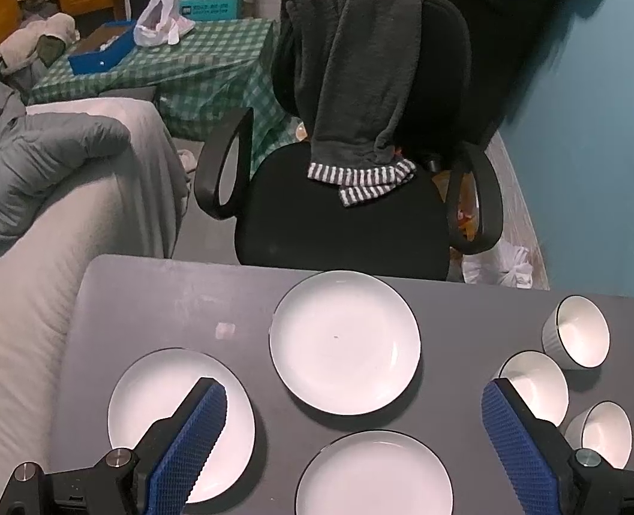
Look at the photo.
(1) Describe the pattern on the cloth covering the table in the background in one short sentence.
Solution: It has a green and white checked pattern.
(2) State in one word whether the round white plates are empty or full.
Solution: Empty
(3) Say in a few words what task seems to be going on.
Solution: Arranging or sorting dishes
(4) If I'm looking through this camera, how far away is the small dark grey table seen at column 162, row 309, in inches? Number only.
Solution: 17.4
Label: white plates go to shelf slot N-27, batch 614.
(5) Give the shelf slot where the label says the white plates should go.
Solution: Slot N-27
